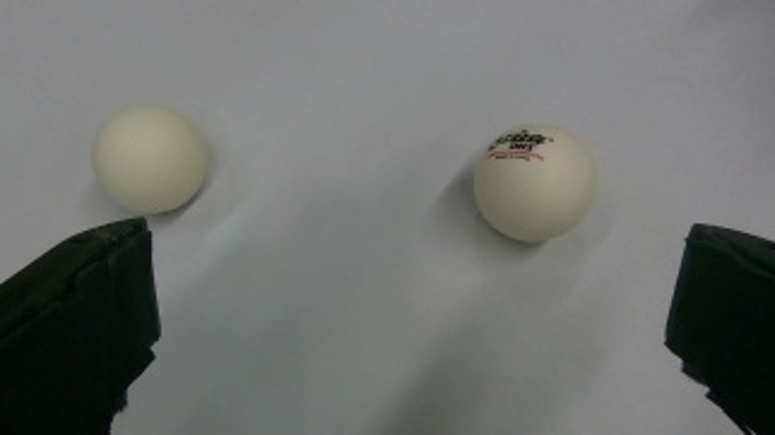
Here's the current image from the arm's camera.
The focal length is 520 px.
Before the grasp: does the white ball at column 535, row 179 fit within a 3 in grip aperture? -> Yes.
